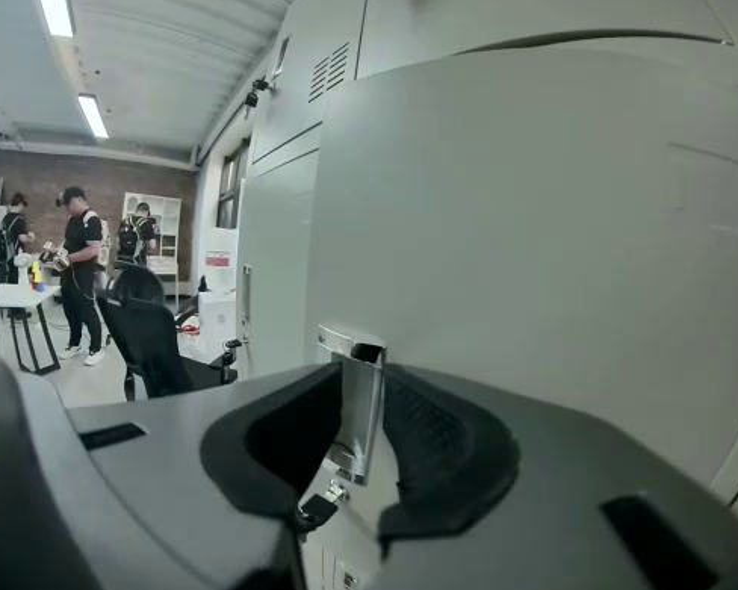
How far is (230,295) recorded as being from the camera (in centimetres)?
152.1

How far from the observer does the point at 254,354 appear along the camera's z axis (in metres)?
0.355

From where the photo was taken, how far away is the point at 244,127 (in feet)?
6.787

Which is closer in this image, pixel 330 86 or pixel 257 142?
pixel 330 86

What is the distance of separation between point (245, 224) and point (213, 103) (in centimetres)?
316.0

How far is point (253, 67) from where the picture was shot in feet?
4.209

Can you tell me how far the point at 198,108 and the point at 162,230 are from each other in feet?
7.744

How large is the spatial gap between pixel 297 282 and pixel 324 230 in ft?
0.423

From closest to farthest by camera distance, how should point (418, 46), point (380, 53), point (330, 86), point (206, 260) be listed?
point (418, 46) < point (380, 53) < point (330, 86) < point (206, 260)

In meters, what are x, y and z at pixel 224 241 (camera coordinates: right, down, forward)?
(-1.008, -0.347, 1.399)

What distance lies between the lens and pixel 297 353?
257mm

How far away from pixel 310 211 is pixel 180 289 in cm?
490.5

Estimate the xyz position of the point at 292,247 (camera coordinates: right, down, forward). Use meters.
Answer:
(-0.087, -0.053, 0.247)

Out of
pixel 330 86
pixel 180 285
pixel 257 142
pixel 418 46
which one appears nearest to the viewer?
pixel 418 46

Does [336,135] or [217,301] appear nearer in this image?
[336,135]

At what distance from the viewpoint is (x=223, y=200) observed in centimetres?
302.0

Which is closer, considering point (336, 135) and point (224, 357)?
point (336, 135)

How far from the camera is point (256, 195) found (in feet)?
1.049

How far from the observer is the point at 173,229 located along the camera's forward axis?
3.291 meters

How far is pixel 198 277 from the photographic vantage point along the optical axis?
10.676 feet

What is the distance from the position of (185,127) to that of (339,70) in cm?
416.7

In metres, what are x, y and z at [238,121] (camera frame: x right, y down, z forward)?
(-1.513, -1.917, 1.918)

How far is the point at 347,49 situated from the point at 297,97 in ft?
0.332
